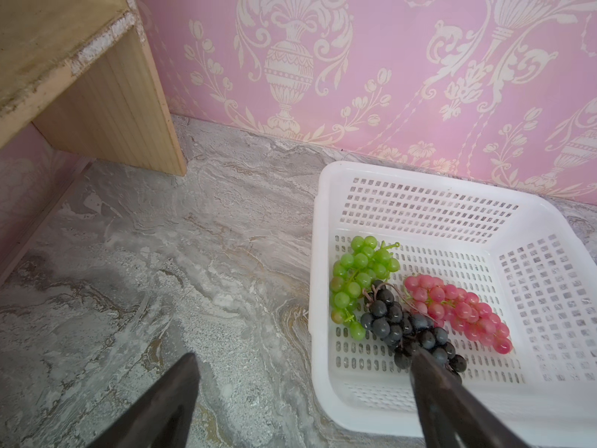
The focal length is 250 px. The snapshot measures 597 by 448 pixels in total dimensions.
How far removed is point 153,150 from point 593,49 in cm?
62.7

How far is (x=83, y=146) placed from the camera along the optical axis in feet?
1.27

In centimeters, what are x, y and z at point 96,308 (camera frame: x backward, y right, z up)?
(-30.1, -23.4, -9.1)

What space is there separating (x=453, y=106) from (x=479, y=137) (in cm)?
9.0

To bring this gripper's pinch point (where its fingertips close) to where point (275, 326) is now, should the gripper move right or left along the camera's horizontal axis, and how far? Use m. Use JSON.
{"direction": "left", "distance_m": 0.031}

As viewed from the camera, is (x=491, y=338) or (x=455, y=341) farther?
(x=455, y=341)

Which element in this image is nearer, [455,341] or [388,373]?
[388,373]

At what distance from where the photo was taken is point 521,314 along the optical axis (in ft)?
1.15

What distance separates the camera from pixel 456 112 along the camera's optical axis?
42.4cm

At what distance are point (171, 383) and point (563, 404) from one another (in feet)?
1.40

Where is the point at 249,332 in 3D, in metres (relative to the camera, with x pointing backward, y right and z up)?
(-0.310, -0.059, -0.123)

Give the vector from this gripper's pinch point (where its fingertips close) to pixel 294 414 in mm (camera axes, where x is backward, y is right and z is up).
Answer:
(-179, -6, -144)

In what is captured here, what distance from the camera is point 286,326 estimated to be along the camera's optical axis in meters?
0.32

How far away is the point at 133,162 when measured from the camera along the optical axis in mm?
399

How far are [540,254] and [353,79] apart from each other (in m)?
0.37

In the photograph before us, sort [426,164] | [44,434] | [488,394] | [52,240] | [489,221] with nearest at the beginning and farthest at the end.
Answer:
[44,434] → [488,394] → [52,240] → [489,221] → [426,164]

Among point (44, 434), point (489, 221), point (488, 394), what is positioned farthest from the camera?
point (489, 221)

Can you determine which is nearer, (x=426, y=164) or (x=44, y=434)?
(x=44, y=434)

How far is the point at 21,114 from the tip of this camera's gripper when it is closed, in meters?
0.22

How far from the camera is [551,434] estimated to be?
7.94 inches

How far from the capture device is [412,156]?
1.676 feet

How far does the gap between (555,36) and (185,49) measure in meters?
0.53

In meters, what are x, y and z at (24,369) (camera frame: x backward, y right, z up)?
(-0.265, -0.278, -0.138)

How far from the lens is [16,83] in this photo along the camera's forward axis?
16.3cm

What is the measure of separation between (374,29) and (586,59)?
302 mm

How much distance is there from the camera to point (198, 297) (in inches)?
12.66

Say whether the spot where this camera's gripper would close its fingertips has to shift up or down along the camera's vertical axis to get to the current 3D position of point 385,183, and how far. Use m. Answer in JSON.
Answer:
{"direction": "up", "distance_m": 0.100}
